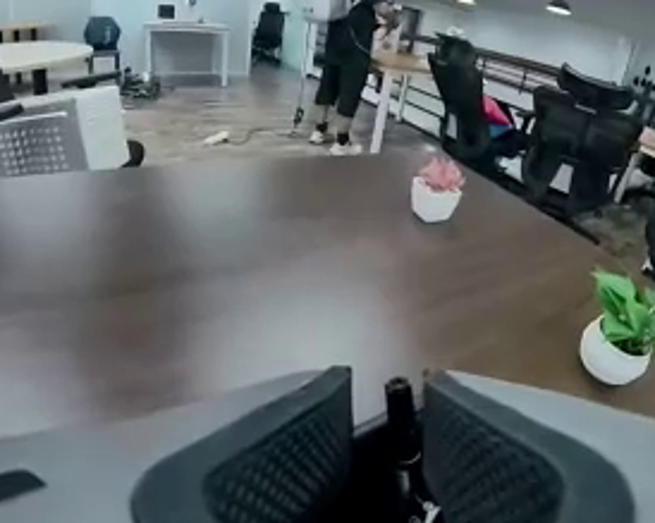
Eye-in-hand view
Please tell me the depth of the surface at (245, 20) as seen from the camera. Roughly 4.63 meters.
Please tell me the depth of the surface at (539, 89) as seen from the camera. Roughly 1.37 meters.
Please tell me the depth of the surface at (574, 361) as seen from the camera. Roughly 0.29 meters.
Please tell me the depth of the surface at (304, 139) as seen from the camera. Roughly 2.93 meters.
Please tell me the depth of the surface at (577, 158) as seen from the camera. Roughly 1.41 meters.
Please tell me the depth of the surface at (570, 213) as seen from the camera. Roughly 1.61 meters.
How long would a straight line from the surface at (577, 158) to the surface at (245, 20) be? Roughly 5.12 meters.
